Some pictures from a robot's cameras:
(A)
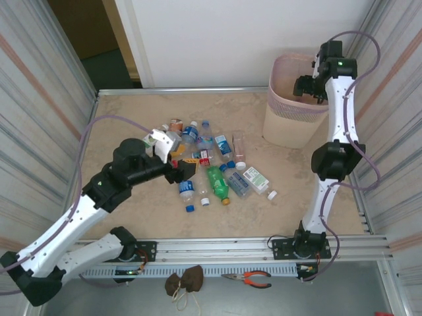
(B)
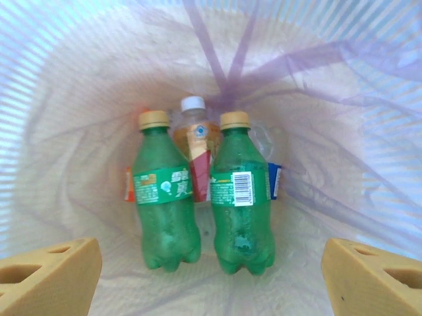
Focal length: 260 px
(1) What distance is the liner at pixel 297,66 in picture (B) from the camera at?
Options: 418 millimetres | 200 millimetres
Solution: 200 millimetres
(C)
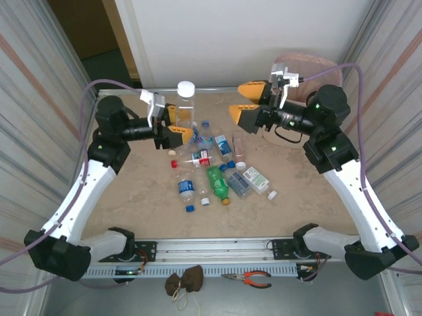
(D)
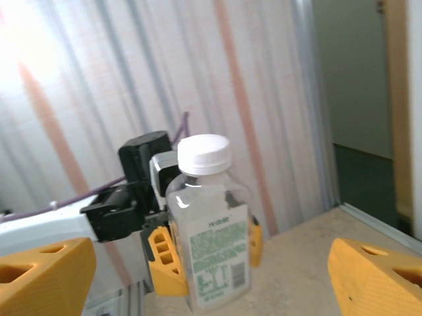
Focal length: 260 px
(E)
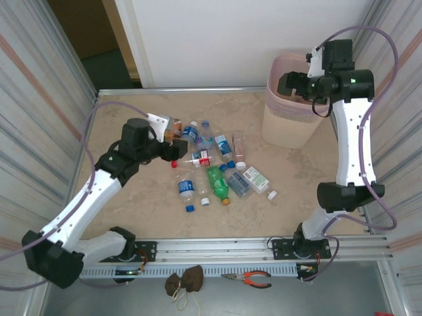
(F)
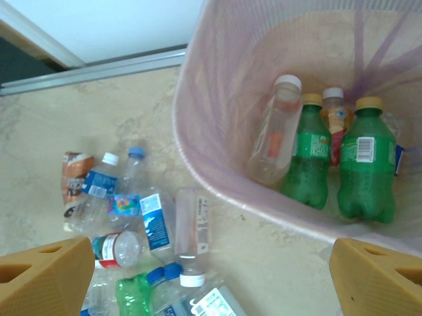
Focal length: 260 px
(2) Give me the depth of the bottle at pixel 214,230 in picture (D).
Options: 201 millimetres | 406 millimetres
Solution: 201 millimetres
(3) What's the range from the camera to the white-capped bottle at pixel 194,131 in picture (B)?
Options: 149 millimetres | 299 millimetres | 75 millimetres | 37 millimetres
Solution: 299 millimetres
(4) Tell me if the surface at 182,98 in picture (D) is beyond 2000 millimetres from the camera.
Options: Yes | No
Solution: No
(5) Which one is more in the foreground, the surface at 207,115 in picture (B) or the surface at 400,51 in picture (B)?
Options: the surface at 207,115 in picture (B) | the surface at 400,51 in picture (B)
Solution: the surface at 400,51 in picture (B)
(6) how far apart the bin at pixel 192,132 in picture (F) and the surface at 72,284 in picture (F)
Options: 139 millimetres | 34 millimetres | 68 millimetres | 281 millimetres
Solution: 139 millimetres
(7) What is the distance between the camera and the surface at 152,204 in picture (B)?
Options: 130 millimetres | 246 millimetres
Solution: 246 millimetres
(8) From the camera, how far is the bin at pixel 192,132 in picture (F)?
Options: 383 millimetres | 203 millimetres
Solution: 203 millimetres
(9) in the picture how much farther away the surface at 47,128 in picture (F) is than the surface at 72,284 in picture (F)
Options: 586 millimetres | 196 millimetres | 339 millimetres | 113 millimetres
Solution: 586 millimetres
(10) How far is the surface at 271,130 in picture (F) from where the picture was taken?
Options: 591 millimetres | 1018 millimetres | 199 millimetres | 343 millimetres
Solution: 343 millimetres
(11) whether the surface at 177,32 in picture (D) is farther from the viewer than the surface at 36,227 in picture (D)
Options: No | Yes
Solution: Yes
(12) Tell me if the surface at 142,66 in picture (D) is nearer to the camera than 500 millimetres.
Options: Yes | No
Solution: No
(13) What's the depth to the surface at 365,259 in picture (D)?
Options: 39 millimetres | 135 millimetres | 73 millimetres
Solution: 73 millimetres
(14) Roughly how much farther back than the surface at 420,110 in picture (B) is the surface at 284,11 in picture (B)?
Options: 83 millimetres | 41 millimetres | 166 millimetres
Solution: 41 millimetres
